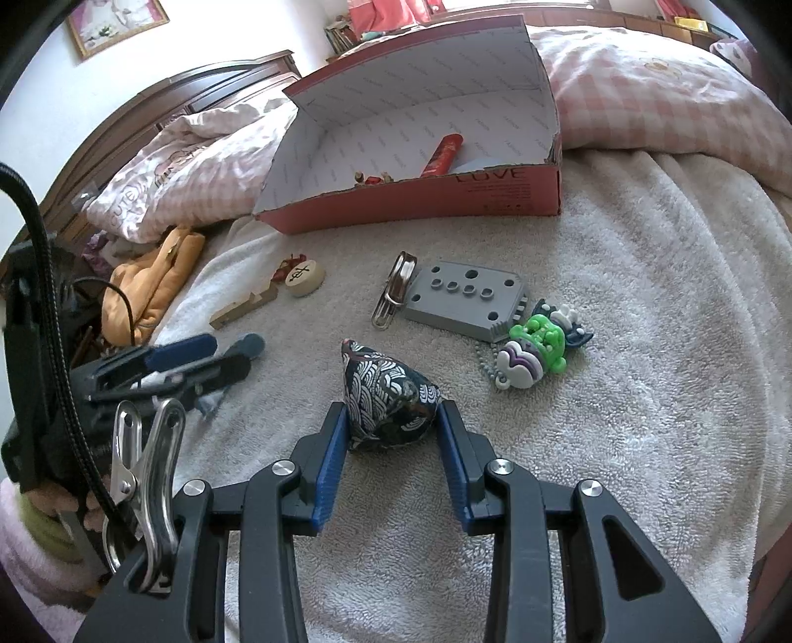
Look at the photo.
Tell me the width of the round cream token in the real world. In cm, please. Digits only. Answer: 3.1
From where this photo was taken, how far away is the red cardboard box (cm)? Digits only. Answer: 28.8
